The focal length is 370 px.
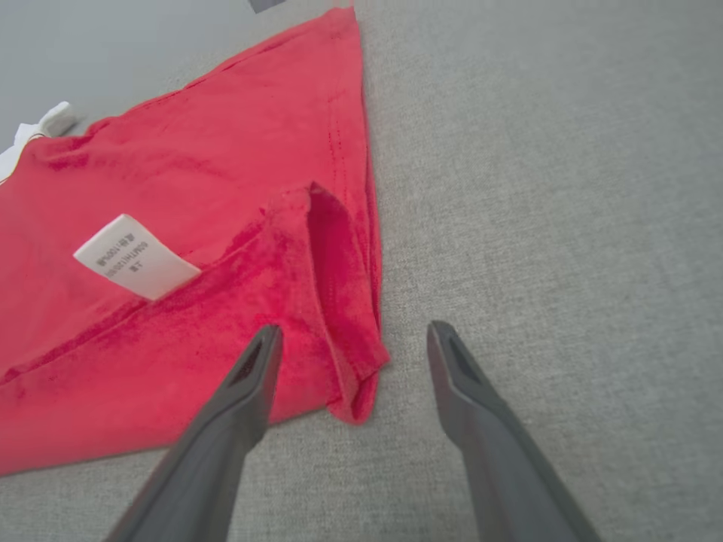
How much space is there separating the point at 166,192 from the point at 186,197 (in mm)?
18

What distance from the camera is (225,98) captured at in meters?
0.230

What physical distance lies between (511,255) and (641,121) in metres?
0.068

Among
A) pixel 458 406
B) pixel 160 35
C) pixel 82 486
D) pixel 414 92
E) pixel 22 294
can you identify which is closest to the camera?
pixel 458 406

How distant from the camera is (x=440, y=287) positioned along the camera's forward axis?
127 mm

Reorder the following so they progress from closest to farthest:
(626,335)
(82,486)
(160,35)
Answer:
1. (626,335)
2. (82,486)
3. (160,35)

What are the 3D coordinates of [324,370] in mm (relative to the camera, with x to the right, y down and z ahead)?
(-12, 33, 121)

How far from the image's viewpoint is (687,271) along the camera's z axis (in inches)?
4.32

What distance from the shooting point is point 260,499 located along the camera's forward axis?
110 mm

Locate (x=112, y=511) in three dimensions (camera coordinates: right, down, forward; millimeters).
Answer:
(-92, 89, 126)

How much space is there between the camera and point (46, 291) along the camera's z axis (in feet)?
0.650

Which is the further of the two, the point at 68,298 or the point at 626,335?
the point at 68,298

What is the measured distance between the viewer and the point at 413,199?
0.148m

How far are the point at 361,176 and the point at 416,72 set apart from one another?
7.0 cm

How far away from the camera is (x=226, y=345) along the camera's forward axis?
0.455 feet

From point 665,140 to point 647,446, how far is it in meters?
0.100

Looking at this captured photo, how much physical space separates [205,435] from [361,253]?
8.1 centimetres

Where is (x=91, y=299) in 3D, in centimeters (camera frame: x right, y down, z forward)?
(-13.5, 1.4, 17.9)

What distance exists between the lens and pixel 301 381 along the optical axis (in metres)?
0.122

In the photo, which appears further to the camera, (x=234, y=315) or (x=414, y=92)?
(x=414, y=92)

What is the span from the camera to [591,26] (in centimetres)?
16.5

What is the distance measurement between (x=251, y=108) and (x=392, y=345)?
16.7 centimetres
